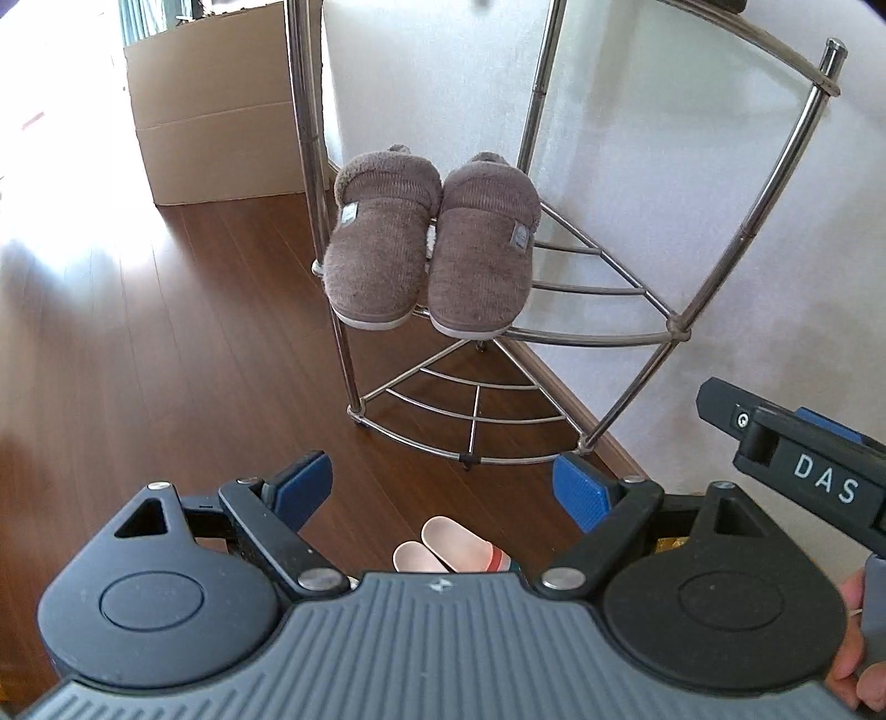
From the image, the width of the fuzzy brown slipper boot at 389,191 is estimated at ten centimetres.
In the real scene, the bare steel corner rack at 675,331 and the fuzzy brown slipper boot at 389,191 are separated by forty centimetres, point to point.
The fuzzy brown slipper boot at 389,191 has a depth from the camera of forty centimetres.
Measured from the camera, the closer of the cardboard box at 210,93 and the bare steel corner rack at 675,331 is the bare steel corner rack.
